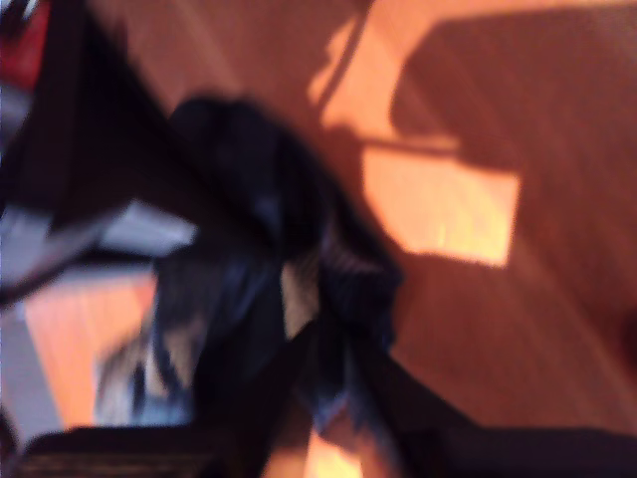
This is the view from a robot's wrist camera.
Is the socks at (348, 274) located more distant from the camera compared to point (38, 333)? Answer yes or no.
No
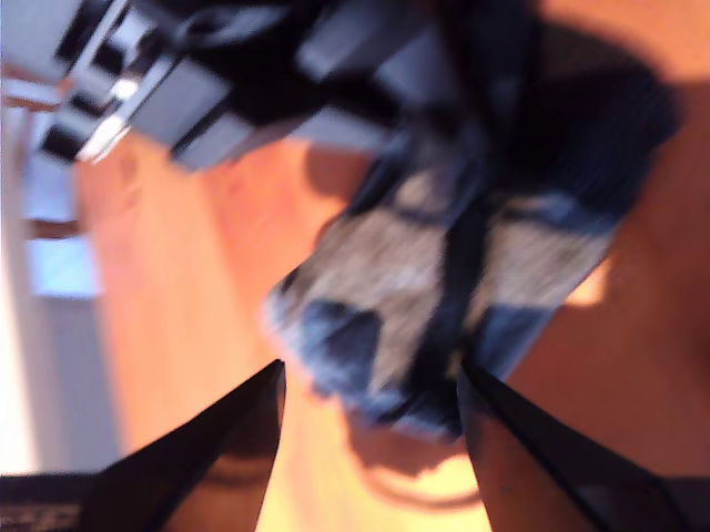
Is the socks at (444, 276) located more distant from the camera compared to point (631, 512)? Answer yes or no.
Yes
